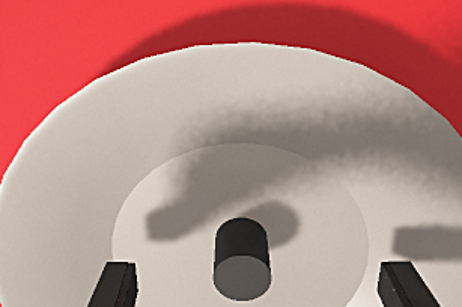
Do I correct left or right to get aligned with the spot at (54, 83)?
I'd say left.
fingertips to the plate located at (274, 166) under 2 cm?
no
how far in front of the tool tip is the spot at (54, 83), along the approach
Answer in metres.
0.021 m ahead.
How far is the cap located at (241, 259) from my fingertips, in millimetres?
I estimate 11 mm.
